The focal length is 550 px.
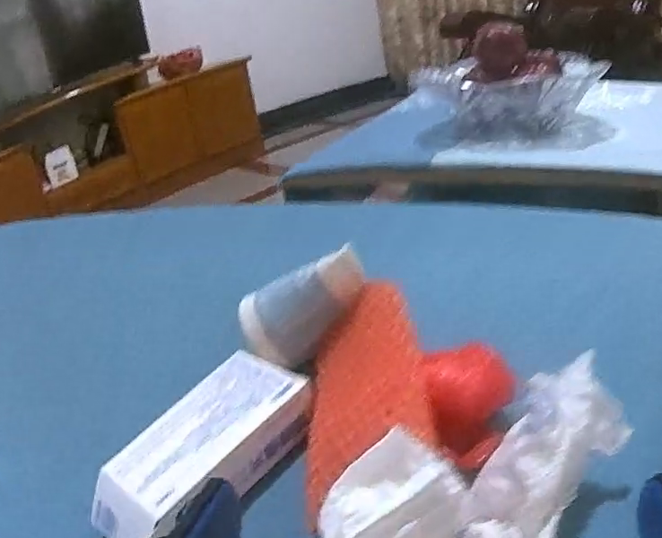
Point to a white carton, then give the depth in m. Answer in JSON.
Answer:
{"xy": [202, 446], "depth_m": 0.241}

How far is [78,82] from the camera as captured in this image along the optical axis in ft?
8.410

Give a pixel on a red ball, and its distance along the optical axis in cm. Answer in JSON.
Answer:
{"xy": [466, 387], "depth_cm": 22.4}

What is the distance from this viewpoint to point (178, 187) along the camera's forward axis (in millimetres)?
2876

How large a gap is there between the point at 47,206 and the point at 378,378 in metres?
2.695

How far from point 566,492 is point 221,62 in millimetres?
3109

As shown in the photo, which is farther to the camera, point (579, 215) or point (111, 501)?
point (579, 215)

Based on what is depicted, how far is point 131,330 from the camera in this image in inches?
16.98

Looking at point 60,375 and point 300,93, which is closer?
point 60,375

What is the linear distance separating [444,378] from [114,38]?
2.973m

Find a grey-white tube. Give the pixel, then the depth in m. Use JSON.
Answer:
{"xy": [305, 302], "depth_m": 0.293}

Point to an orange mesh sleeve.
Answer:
(363, 383)

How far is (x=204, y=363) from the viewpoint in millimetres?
359

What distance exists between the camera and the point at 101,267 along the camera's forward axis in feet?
1.924

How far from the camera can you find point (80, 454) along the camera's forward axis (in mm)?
306

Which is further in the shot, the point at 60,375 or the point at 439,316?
the point at 60,375

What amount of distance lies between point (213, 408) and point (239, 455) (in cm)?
3.3

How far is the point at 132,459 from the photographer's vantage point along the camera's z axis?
0.242 meters

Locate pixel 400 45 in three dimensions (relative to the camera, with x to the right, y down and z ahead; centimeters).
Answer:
(44.5, -163.6, 376.7)

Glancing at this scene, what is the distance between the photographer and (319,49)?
3.629 m

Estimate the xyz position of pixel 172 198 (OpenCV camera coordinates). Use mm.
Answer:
(-825, -370, 2762)
